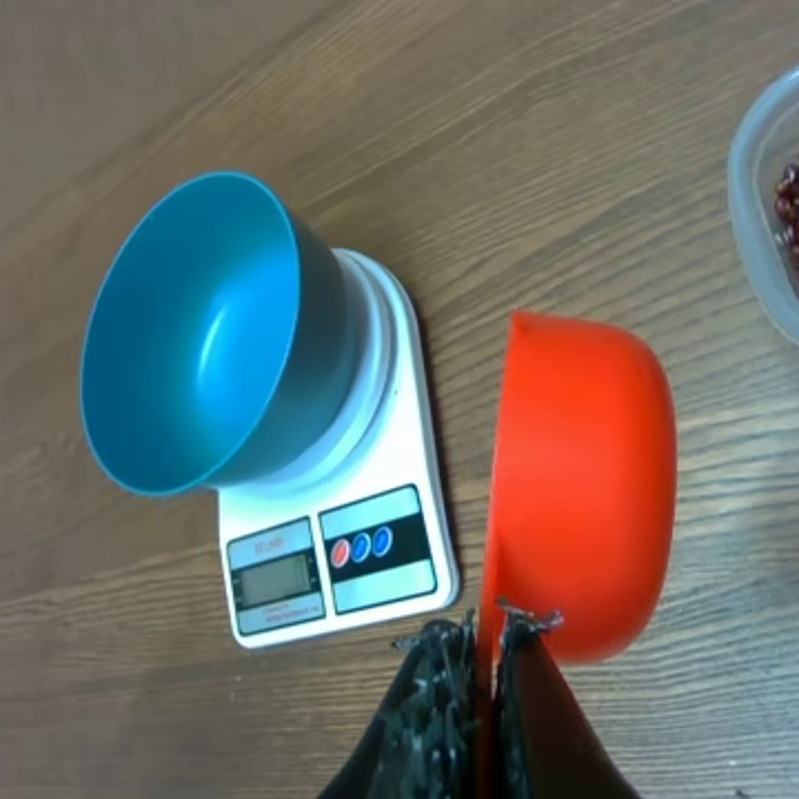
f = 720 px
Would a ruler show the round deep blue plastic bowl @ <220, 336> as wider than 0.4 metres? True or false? false
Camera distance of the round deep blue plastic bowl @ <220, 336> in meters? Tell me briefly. 0.429 metres or so.
